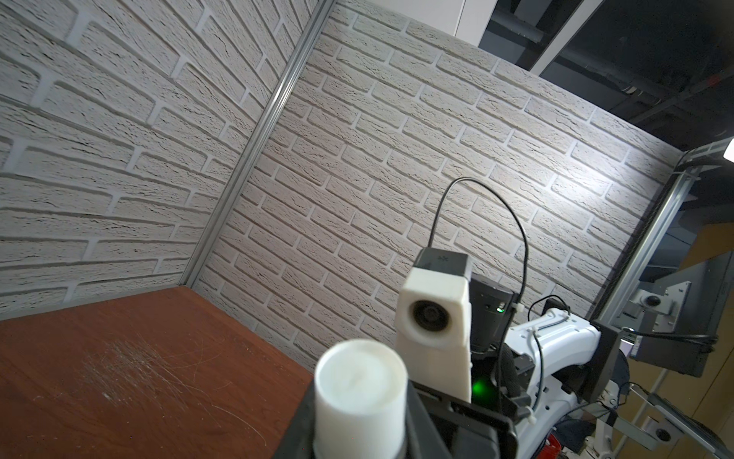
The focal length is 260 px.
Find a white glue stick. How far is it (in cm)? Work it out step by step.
Position in the image: (359, 389)
Edges: (314, 398), (407, 400)
Size in pixels = √((407 - 314)² + (400 - 398)²) = 93 px
Real size ≈ 2.4 cm
Depth = focal length × real size / size in pixels = 260 × 2.4 / 93 = 6.7 cm
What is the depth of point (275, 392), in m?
0.565
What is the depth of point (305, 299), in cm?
75.9
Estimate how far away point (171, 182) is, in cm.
59.9
